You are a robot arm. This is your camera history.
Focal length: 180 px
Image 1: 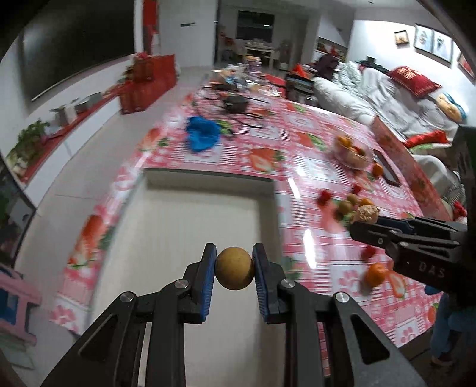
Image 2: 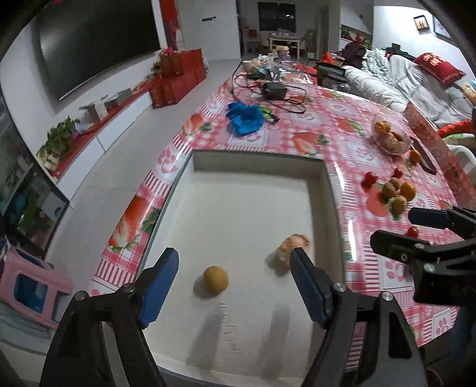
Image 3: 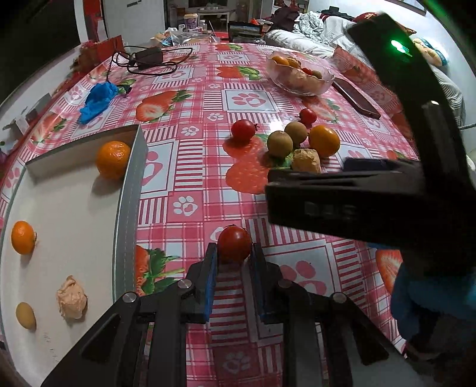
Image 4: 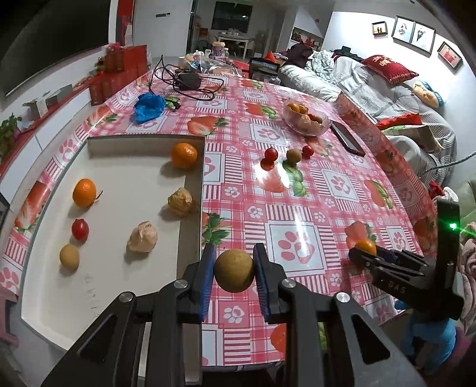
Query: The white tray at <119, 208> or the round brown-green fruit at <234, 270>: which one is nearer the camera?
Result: For the white tray at <119, 208> versus the round brown-green fruit at <234, 270>, closer to the camera is the round brown-green fruit.
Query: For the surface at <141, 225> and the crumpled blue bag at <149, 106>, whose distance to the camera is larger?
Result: Of the surface at <141, 225> and the crumpled blue bag at <149, 106>, the one farther from the camera is the crumpled blue bag at <149, 106>.
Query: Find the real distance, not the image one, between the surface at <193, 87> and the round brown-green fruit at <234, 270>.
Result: The estimated distance from the round brown-green fruit at <234, 270> to the surface at <193, 87> is 532 millimetres.
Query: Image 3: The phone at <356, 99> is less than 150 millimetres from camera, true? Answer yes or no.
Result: No.
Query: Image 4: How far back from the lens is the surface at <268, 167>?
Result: The camera is separated from the surface at <268, 167> by 281 millimetres.
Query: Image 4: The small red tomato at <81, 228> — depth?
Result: The camera sees the small red tomato at <81, 228> at a depth of 145 millimetres.
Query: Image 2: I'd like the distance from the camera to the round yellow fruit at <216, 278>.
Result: Relative to the camera, the round yellow fruit at <216, 278> sits at a depth of 165 millimetres.
